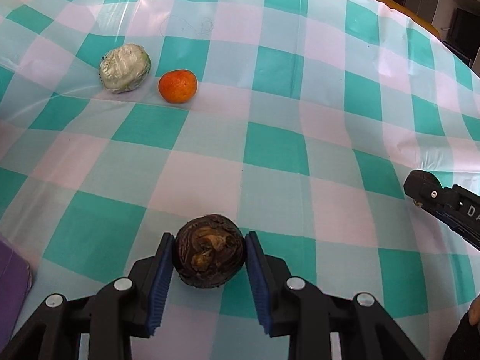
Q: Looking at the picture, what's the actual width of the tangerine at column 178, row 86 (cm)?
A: 3.9 cm.
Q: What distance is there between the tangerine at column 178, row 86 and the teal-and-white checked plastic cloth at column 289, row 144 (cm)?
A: 11.6 cm.
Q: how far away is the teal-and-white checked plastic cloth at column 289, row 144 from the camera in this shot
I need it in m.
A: 0.206 m.
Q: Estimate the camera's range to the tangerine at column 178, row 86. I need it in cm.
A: 21.1 cm.
